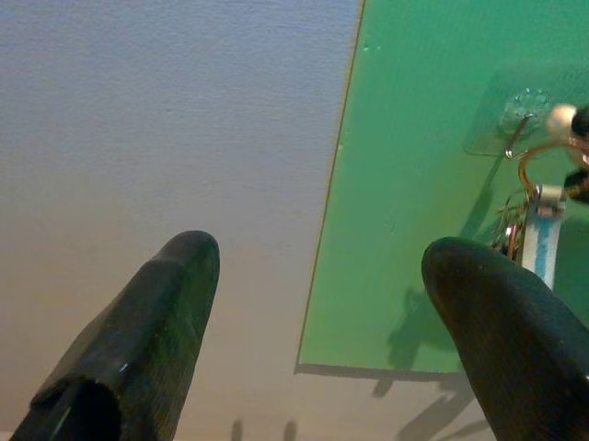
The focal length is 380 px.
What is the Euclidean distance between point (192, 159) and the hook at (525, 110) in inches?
approximately 8.4 in

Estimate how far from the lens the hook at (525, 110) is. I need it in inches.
approximately 8.8 in

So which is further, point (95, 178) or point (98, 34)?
point (95, 178)

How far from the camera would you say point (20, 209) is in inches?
approximately 11.6 in

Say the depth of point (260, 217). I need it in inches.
approximately 11.7 in

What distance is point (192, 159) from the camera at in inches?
approximately 10.3 in

